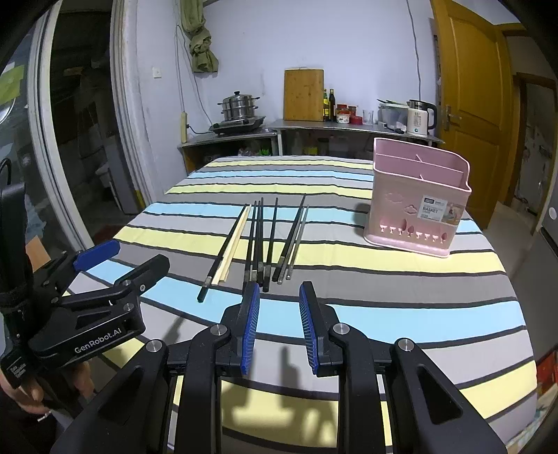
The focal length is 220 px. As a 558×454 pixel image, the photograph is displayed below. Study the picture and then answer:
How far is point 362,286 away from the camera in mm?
234

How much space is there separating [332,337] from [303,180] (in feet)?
1.528

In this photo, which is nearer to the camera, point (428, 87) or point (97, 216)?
point (428, 87)

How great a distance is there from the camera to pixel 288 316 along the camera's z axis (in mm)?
213

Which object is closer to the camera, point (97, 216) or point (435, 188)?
point (435, 188)

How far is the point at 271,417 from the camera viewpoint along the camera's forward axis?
12.8 cm

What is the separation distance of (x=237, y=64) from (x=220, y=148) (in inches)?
30.97

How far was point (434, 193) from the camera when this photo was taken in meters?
0.217

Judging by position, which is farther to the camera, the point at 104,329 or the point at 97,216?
the point at 97,216

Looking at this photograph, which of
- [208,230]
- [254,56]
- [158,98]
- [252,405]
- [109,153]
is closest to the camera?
[252,405]

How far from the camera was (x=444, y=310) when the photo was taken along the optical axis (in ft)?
0.596

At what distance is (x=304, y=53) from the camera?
1230 mm

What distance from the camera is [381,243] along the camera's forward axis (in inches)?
11.45

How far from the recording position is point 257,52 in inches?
50.34

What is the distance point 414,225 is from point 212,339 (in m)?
0.288

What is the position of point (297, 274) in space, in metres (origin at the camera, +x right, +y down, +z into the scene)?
(0.025, 0.050, 0.262)

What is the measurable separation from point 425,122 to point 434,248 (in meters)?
1.221

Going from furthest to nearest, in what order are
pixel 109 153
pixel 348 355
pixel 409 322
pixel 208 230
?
1. pixel 109 153
2. pixel 208 230
3. pixel 409 322
4. pixel 348 355

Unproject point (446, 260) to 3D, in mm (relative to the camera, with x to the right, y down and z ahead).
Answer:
(253, 38, 245)

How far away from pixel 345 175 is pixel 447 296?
398 millimetres

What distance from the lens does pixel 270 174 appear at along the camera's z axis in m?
0.555

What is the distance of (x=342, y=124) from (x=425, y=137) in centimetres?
57.8

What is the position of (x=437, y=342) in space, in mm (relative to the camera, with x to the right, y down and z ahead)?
(166, 111, 154)
